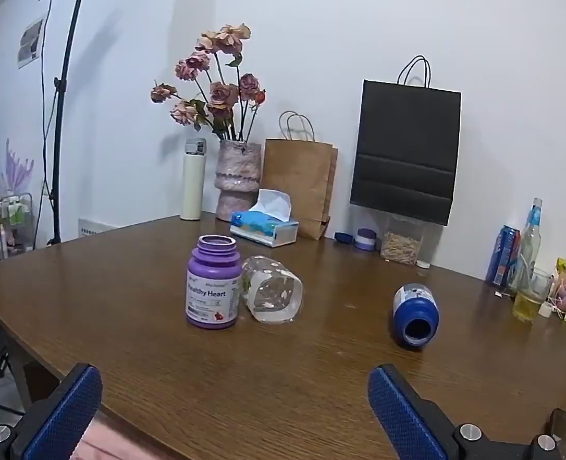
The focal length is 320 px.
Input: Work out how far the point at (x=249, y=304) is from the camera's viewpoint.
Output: 38.1 centimetres
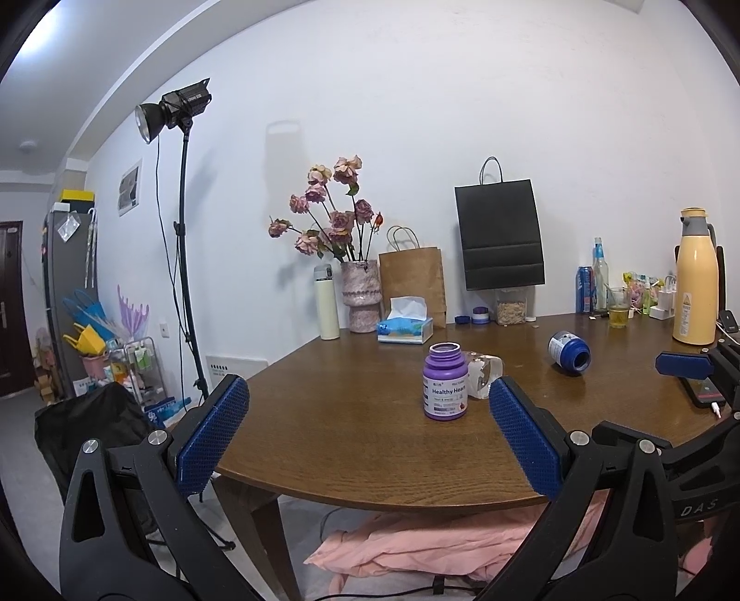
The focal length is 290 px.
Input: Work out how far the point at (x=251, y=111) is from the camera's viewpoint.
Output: 108.1 centimetres
